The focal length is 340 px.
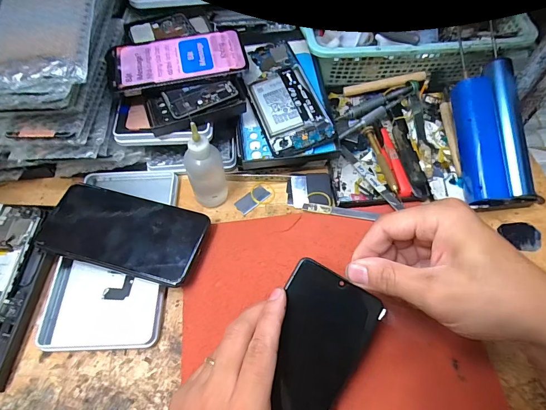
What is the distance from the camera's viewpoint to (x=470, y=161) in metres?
0.347

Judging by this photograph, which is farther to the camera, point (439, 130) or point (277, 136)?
point (439, 130)

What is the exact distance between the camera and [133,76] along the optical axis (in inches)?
13.50

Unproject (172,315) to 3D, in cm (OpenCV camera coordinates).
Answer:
(-9.2, 10.0, 31.1)

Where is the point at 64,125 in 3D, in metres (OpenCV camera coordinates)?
(-0.193, -0.074, 0.316)

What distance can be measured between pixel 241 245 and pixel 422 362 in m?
0.188

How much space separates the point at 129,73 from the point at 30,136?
108 mm

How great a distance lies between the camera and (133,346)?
0.296 metres

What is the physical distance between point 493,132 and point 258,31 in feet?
1.001

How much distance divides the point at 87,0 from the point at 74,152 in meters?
0.138

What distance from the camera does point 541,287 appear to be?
0.193 m

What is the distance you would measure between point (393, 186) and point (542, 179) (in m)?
0.172

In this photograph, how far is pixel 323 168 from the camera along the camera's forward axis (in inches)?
15.26

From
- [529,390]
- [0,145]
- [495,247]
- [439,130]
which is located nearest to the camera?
[495,247]

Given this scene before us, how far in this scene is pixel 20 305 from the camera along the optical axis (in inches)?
12.02

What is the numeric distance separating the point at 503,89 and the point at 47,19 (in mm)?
441

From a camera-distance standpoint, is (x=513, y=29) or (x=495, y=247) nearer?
(x=495, y=247)

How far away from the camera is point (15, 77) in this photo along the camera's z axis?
0.264m

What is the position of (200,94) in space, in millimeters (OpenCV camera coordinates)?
(-74, -112, 345)

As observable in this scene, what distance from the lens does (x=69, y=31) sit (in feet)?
0.943

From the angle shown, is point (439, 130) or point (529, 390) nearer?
point (529, 390)

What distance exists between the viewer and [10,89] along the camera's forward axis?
26.8 cm

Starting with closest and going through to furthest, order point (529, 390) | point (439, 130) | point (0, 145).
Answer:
1. point (529, 390)
2. point (0, 145)
3. point (439, 130)
